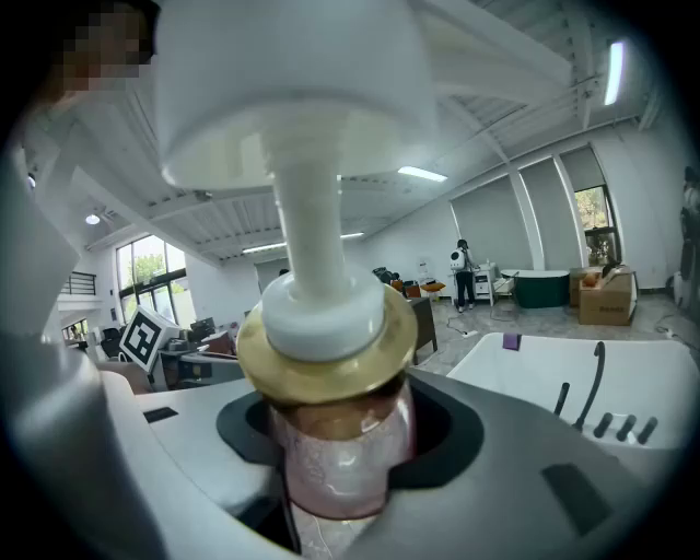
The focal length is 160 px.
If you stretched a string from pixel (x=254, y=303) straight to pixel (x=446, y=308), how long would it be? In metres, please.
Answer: It comes to 5.74 meters.
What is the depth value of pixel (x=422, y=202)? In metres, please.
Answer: Depth: 4.38 meters.
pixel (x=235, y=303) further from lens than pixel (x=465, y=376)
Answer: yep
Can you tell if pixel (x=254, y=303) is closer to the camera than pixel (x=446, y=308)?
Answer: nope
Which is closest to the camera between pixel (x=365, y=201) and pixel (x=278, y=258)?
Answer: It looks like pixel (x=365, y=201) is nearer.
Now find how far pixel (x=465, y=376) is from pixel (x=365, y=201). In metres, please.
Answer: Straight line: 4.04 meters.
